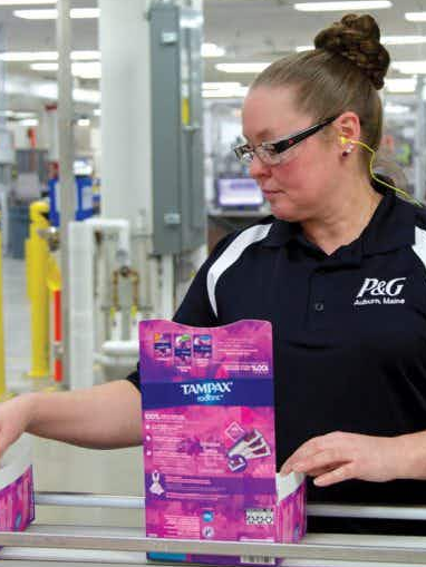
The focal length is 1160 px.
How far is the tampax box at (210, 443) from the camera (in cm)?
134.9
